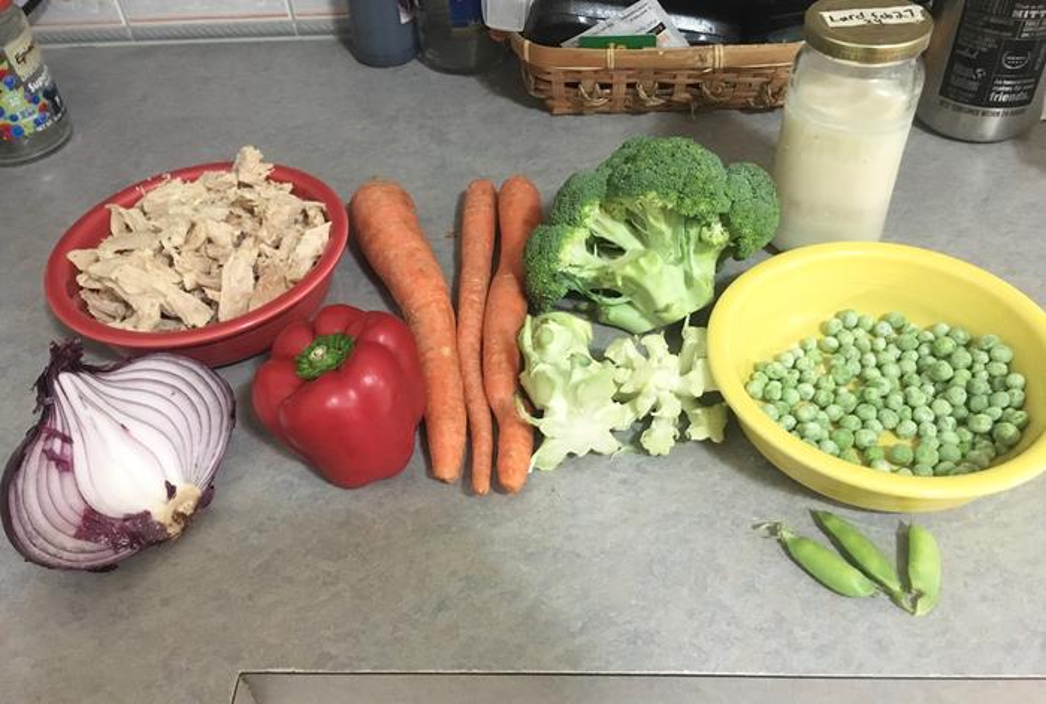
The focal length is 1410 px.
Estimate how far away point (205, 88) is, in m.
1.07
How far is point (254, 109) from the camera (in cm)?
104.5
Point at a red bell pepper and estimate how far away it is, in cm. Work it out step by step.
Location: (344, 393)
Edge pixels: (314, 319), (380, 479)
Size in pixels = √((380 − 314)² + (479 − 319)²) = 173 px
True size ≈ 9.0 cm
Depth = focal length × true size / size in pixels = 1410 × 9.0 / 173 = 73.4 cm
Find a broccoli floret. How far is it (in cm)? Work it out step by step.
Location: (647, 232)
Edge pixels: (528, 283), (770, 181)
Size in pixels = √((770 − 528)² + (283 − 181)²) = 263 px
True size ≈ 14.7 cm
Depth = focal length × true size / size in pixels = 1410 × 14.7 / 263 = 78.8 cm
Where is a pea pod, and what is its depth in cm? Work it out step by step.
Location: (824, 564)
Edge pixels: (767, 526), (870, 595)
Size in pixels = √((870 − 767)² + (595 − 526)²) = 124 px
True size ≈ 6.2 cm
Depth = focal length × true size / size in pixels = 1410 × 6.2 / 124 = 70.5 cm
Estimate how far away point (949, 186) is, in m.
0.92
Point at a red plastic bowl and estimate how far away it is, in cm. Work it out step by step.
Location: (211, 335)
Edge pixels: (47, 296), (336, 263)
Size in pixels = √((336 − 47)² + (296 − 263)²) = 291 px
True size ≈ 16.4 cm
Depth = focal length × true size / size in pixels = 1410 × 16.4 / 291 = 79.5 cm
